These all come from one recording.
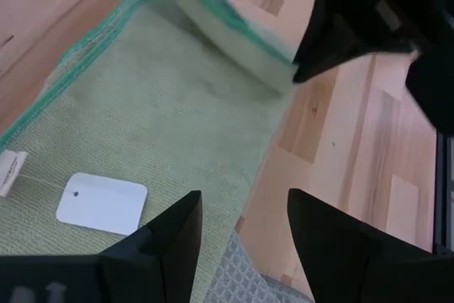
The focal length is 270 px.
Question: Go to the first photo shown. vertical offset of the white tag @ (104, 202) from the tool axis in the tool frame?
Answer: down 0.039 meters

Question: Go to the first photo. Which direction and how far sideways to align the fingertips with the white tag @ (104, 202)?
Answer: left 0.088 meters

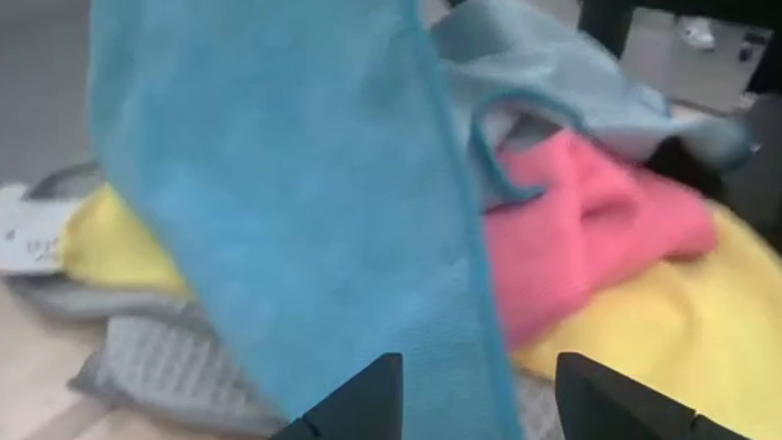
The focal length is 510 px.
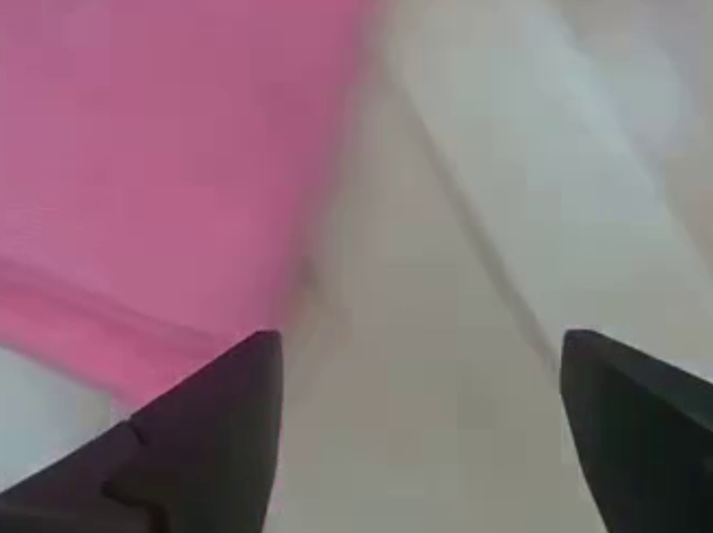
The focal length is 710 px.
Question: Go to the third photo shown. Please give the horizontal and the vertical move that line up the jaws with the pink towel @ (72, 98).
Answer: left 0.093 meters, up 0.021 meters

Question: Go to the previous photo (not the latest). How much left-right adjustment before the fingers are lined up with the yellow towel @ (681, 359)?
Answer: right 0.084 meters

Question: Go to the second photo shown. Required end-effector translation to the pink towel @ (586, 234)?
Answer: right 0.048 meters, up 0.006 meters, forward 0.088 meters

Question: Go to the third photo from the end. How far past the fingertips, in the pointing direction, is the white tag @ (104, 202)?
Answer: 0.066 meters

